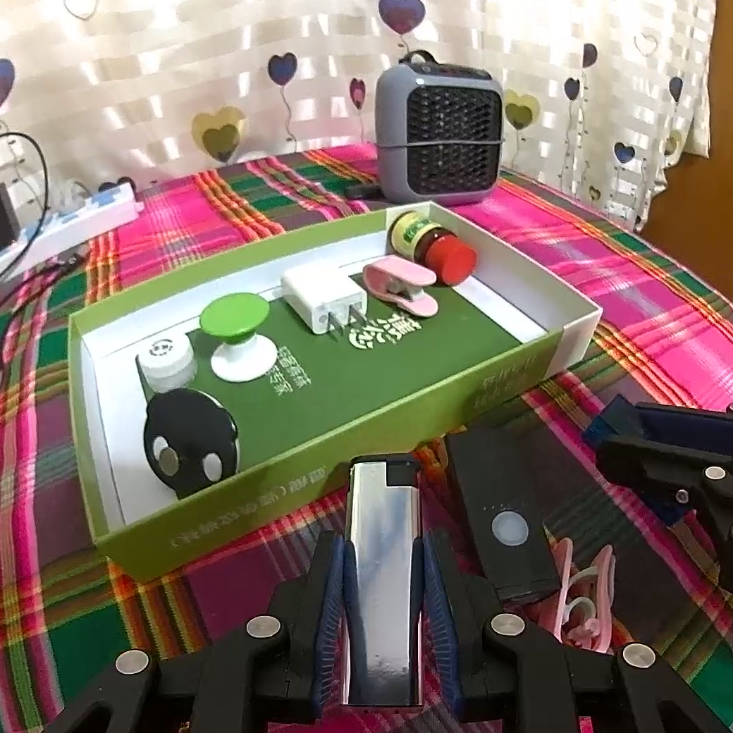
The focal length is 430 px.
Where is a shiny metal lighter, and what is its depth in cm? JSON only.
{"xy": [380, 659], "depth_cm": 10.0}
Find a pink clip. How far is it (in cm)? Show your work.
Location: (397, 280)
Edges: (394, 304), (412, 262)
Span in the image = sqrt((412 - 394)^2 + (304 - 262)^2) = 46 px
Physical span ≈ 2.5 cm
Distance = focal length * physical span / span in the image = 430 * 2.5 / 46 = 23.4 cm
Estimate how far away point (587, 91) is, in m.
0.60
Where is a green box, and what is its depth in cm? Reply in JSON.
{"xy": [557, 344], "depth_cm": 18.5}
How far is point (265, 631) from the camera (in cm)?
7.4
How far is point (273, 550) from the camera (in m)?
0.15
